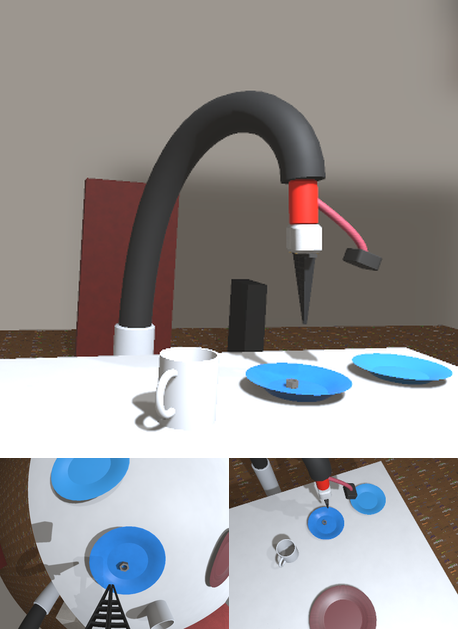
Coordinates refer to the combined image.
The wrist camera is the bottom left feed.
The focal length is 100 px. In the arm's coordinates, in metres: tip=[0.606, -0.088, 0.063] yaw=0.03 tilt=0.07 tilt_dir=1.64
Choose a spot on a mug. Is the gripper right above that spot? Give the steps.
Mug: pixel (159, 616)
Where the gripper would land: (114, 556)
Error right in the picture ≈ 0.123 m
Error up in the picture ≈ -0.166 m
Picture right, in the arm's axes = (cos(yaw), sin(yaw)) = (cos(0.03), sin(0.03)) = (1.000, 0.030)
Picture up, in the arm's axes = (-sin(yaw), cos(yaw)) = (-0.030, 1.000)
Move = error right · picture right + error up · picture up = 0.123 · (1.000, 0.030) + (-0.166) · (-0.030, 1.000) = (0.128, -0.162) m
New position = tip + move = (0.606, -0.088) + (0.128, -0.162) = (0.734, -0.250) m
Distance to move = √(0.128² + (-0.162)²) = 0.206 m
Lined up (within 0.02 m)? 0.206 ≥ 0.02, so no
